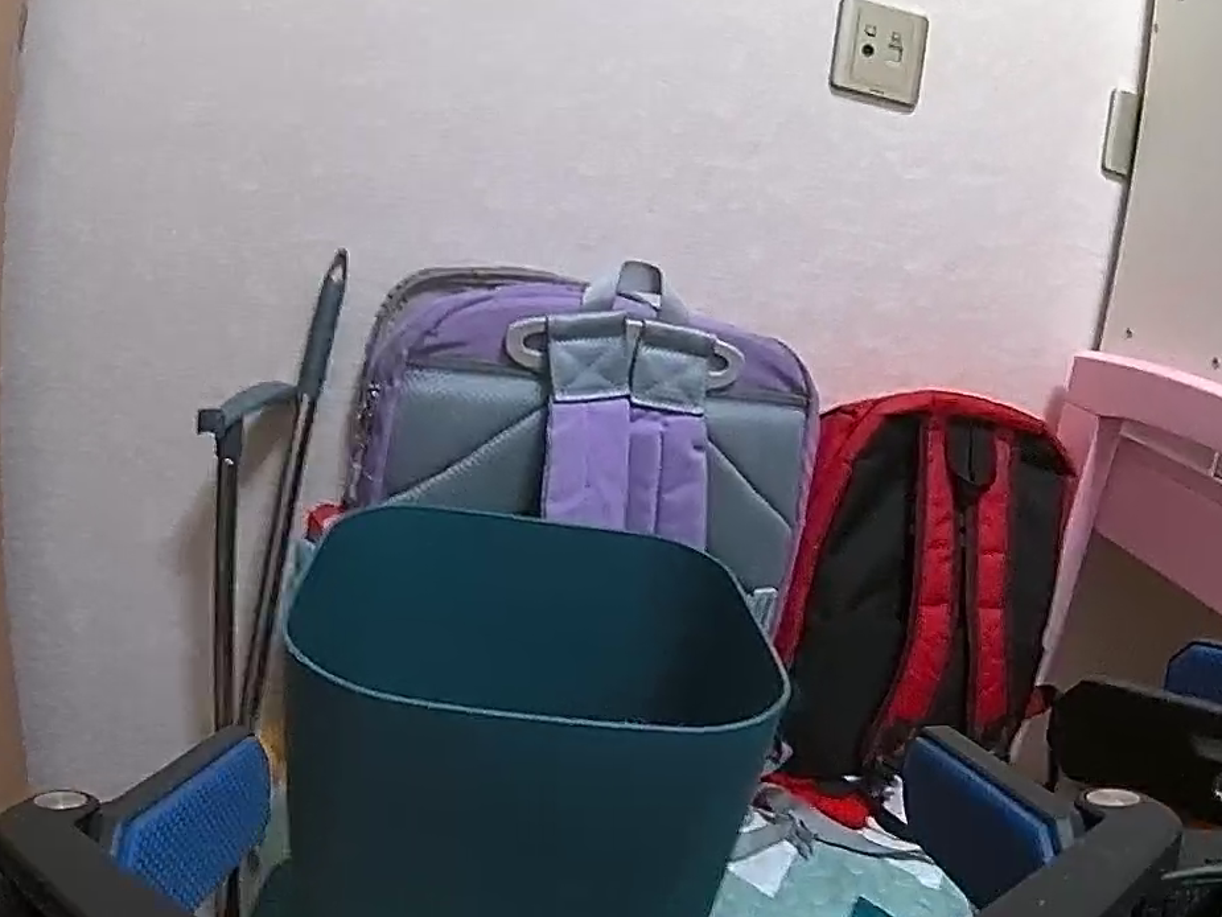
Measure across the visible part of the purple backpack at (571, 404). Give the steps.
True span ≈ 30.6 cm
Edges: (367, 350), (809, 467)
Span in pixels = √((809 - 367)² + (467 - 350)²) = 457 px
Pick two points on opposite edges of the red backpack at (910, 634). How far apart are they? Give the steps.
True span ≈ 33.5 cm
Edges: (883, 776), (957, 394)
Span in pixels = √((957 - 883)² + (776 - 394)²) = 389 px
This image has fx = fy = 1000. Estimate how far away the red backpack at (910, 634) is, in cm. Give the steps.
Distance = focal length × true span / span in pixels = 1000 × 33.5 / 389 = 86.1 cm
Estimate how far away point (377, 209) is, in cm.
75.6
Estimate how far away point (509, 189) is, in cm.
76.8
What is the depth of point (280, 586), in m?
0.775
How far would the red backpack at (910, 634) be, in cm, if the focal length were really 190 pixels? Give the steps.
Distance = focal length × true span / span in pixels = 190 × 33.5 / 389 = 16.4 cm
